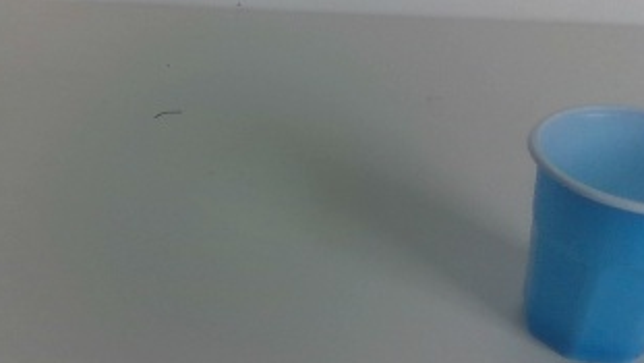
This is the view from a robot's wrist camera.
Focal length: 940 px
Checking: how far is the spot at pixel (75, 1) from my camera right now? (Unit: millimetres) 643 mm
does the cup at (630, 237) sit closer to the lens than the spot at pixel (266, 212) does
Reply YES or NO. YES
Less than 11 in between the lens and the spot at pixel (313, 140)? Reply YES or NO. NO
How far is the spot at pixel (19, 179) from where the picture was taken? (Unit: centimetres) 44.3 cm
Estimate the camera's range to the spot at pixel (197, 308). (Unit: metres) 0.372 m
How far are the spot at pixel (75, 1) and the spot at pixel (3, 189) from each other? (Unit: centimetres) 24.7 cm
